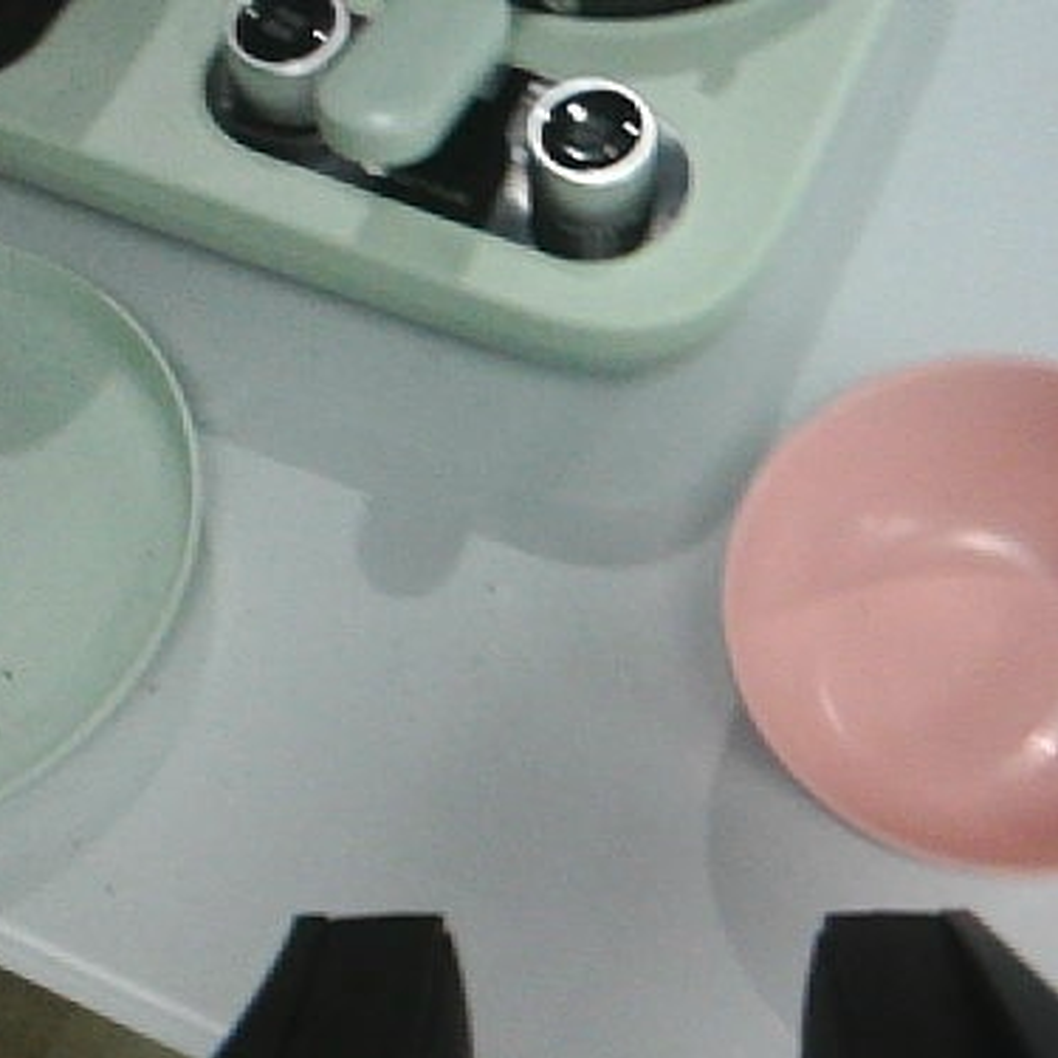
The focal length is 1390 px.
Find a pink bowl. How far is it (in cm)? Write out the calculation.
Position in the image: (1011, 607)
Edge pixels: (1010, 359), (1010, 867)
Span in pixels = 867 − 359 = 508 px
Actual span ≈ 12.5 cm
Depth = focal length × actual span / span in pixels = 1390 × 12.5 / 508 = 34.2 cm
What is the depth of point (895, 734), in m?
0.366
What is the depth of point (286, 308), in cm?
42.2
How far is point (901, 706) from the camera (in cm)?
36.8
